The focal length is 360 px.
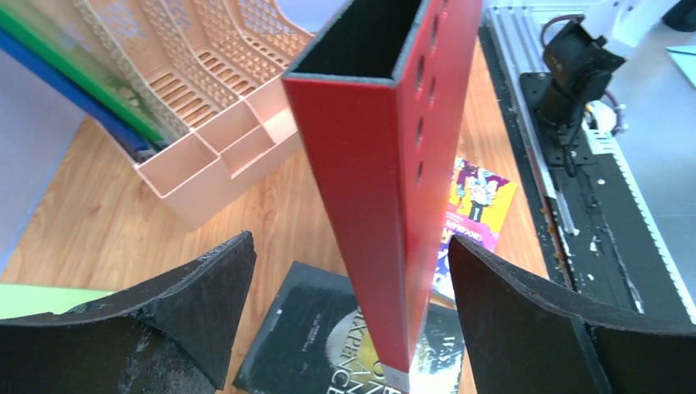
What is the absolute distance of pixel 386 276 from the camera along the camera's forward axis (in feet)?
0.37

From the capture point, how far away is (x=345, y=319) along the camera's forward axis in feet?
1.28

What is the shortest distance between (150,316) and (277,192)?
0.45 meters

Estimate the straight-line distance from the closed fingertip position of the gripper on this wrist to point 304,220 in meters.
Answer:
0.35

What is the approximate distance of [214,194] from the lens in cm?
47.1

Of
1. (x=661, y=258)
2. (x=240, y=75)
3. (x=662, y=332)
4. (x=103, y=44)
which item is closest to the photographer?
(x=662, y=332)

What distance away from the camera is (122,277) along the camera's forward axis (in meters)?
0.45

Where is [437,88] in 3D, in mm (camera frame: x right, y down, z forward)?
(22, -30, 95)

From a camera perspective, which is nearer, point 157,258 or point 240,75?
point 157,258

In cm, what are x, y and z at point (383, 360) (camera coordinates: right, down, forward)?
(1.7, 9.1, 20.1)

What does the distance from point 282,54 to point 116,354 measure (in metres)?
0.66

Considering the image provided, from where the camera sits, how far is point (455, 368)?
14.08 inches

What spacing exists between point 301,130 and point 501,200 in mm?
462

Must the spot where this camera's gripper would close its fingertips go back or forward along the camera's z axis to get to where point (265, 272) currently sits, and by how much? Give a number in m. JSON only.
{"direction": "forward", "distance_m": 0.302}

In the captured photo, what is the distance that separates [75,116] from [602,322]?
2.451ft

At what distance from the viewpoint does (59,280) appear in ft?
1.48

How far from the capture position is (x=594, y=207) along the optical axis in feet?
1.60

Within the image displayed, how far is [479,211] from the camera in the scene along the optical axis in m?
0.47

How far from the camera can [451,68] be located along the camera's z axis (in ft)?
0.40

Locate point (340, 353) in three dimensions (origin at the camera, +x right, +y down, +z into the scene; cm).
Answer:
(-1.5, 16.0, 37.0)

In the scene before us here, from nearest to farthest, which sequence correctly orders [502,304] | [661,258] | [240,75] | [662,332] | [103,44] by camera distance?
1. [662,332]
2. [502,304]
3. [661,258]
4. [103,44]
5. [240,75]

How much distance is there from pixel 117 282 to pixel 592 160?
67.9 centimetres

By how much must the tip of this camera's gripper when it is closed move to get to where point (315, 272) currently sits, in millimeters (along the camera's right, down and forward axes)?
(-45, 68, 274)

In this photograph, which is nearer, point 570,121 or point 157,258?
point 157,258

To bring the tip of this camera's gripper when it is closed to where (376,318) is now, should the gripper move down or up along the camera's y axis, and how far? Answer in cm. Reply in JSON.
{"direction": "down", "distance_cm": 3.2}

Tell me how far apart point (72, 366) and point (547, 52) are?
1.949ft

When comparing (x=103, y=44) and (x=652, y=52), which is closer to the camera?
(x=103, y=44)
